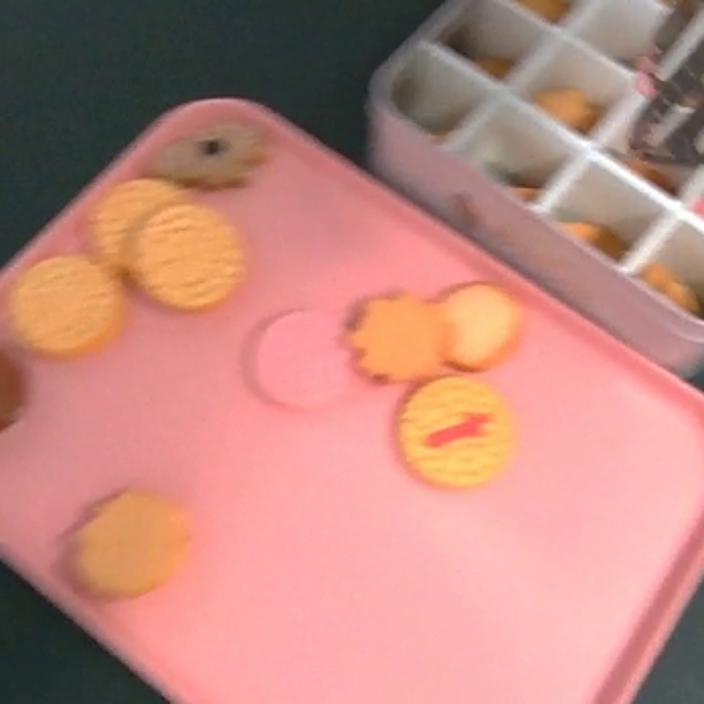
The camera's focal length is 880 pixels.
depth reading for the orange cookie at column 452, row 421: 0.363 m
depth reading for the compartmented box at column 506, row 102: 0.384 m
depth reading for the pink tray: 0.335 m
depth reading for the pink cookie at column 298, row 361: 0.377 m
the orange cookie at column 452, row 421 width, estimated: 0.047 m
true distance the pink cookie at column 298, row 361 to the compartmented box at column 506, row 102: 0.144 m
